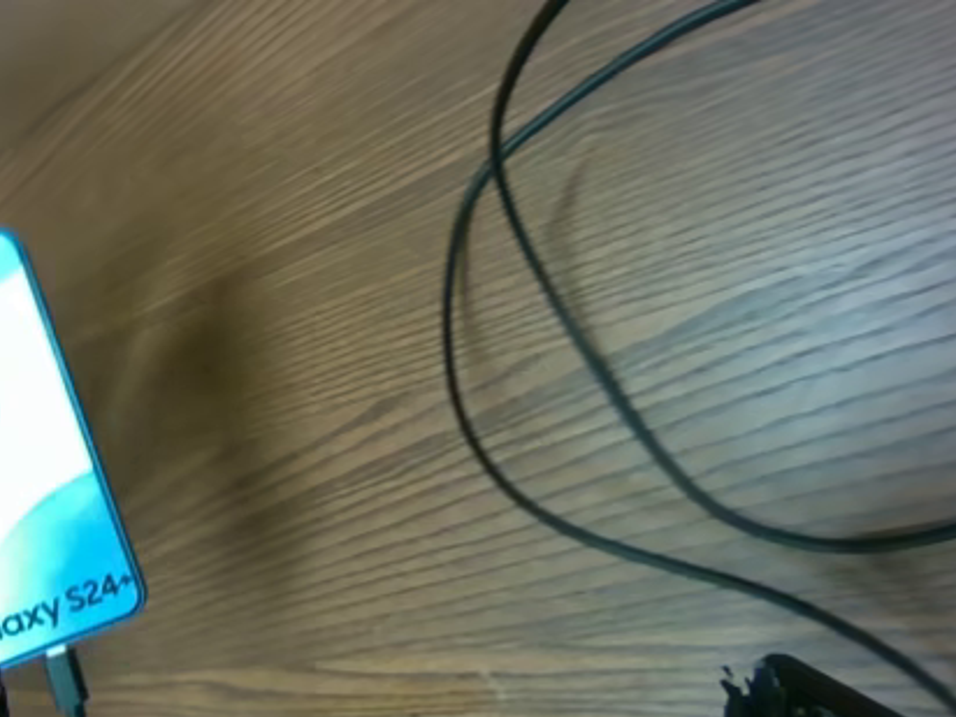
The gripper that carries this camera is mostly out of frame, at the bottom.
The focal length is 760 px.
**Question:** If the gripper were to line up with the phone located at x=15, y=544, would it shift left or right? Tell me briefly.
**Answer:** Left!

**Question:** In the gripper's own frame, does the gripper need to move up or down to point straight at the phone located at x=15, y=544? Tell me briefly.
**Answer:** You'd move down.

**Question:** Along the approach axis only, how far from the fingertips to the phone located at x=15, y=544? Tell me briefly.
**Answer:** The phone located at x=15, y=544: 16.0 cm.

